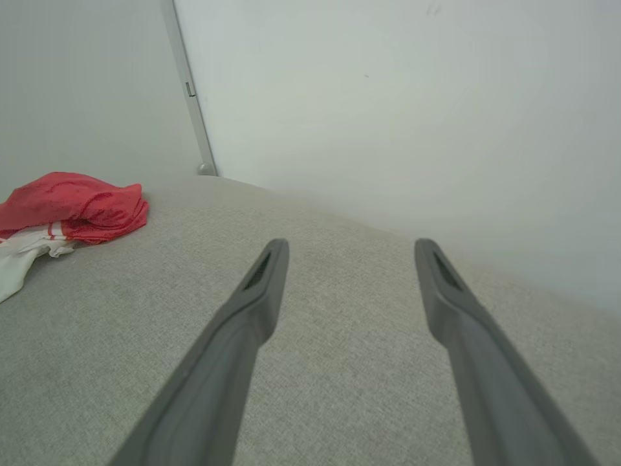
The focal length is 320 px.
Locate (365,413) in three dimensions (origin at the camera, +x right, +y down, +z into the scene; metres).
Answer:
(0.036, 0.117, 0.202)

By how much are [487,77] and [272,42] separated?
0.421 metres

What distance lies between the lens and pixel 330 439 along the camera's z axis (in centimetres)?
19.1

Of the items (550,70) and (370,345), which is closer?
(370,345)

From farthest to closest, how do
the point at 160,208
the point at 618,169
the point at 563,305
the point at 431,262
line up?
the point at 160,208 → the point at 618,169 → the point at 563,305 → the point at 431,262

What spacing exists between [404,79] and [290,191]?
40.2 cm

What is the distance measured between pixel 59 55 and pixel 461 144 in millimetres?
798

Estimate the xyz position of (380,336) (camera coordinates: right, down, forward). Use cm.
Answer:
(5.7, 8.4, 25.2)

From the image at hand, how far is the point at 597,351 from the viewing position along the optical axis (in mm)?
226

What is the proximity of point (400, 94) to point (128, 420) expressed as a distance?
1.681 feet

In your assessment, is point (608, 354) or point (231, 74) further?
point (231, 74)

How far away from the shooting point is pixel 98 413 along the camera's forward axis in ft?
0.731

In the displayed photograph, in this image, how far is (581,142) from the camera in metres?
0.350

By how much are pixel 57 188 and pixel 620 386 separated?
1.870 feet

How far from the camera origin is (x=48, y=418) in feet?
0.740

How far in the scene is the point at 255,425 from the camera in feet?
0.666

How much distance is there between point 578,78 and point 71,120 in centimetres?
92.0

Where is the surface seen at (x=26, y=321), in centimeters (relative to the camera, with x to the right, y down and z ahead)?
(-25.9, 8.1, 30.6)

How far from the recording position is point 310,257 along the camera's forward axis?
0.353 metres

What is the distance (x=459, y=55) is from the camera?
406mm

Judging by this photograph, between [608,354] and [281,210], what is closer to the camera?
[608,354]

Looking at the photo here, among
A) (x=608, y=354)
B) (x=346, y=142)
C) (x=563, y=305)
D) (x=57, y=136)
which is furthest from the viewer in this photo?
(x=57, y=136)

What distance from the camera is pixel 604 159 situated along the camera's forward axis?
34.1 centimetres
